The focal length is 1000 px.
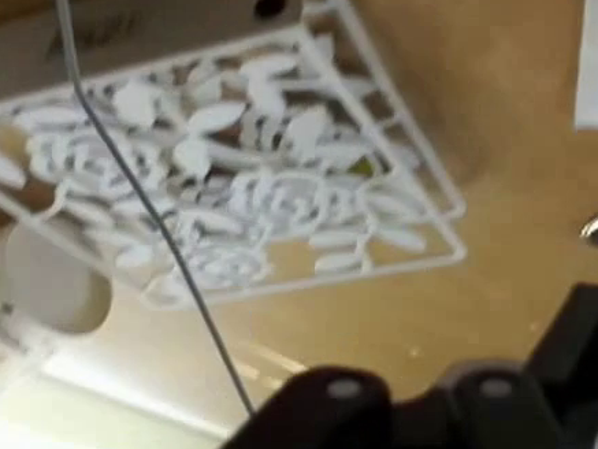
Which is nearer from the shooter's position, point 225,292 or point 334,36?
point 334,36

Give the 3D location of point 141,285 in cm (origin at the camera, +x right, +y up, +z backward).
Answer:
(-6.5, -2.6, -43.6)

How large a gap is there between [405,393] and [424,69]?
0.996ft

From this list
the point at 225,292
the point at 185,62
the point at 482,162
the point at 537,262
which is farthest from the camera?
the point at 537,262

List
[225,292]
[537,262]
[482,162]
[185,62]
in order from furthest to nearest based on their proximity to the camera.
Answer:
1. [537,262]
2. [225,292]
3. [482,162]
4. [185,62]

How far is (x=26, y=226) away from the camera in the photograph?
0.432 m

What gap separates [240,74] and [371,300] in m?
0.228

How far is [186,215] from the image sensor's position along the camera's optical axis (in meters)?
0.388

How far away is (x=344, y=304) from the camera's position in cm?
53.0

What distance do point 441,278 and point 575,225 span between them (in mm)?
81

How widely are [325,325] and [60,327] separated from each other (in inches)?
6.41

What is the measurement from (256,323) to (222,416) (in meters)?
0.158

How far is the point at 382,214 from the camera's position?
384 mm

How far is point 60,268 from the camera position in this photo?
0.437 meters

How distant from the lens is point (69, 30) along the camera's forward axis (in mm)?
337

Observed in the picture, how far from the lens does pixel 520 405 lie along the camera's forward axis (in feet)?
0.384

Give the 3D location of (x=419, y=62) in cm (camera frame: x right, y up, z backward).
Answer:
(4.4, 5.9, -36.3)

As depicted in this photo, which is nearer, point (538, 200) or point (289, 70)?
point (289, 70)

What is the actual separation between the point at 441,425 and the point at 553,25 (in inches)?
9.78

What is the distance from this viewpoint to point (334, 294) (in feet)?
1.710

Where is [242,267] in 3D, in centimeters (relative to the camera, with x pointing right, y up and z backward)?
(-2.2, -1.8, -42.1)

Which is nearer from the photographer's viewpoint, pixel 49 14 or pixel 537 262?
pixel 49 14

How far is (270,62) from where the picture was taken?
316mm
